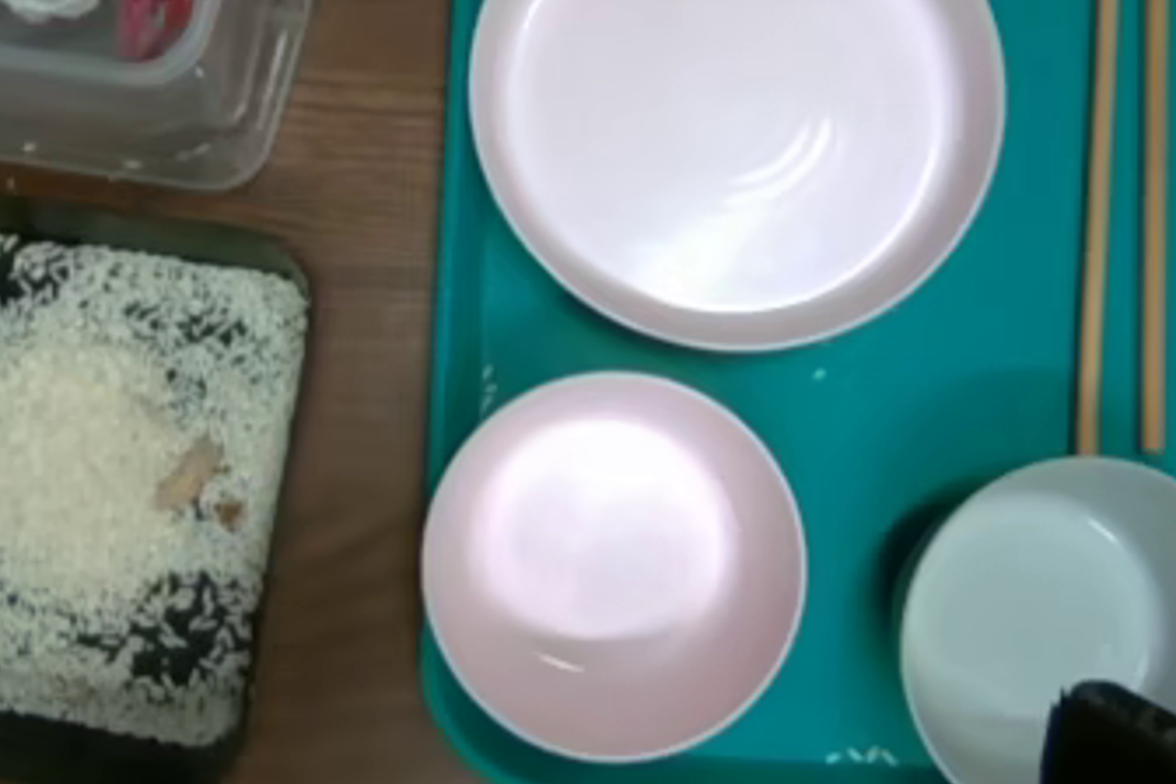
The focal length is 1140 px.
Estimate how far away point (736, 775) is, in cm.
38.8
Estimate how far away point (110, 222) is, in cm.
38.9
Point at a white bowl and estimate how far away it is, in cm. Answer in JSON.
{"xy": [1093, 645], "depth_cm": 39.1}
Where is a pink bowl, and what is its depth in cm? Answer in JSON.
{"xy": [614, 561], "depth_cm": 39.0}
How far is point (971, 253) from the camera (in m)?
0.409
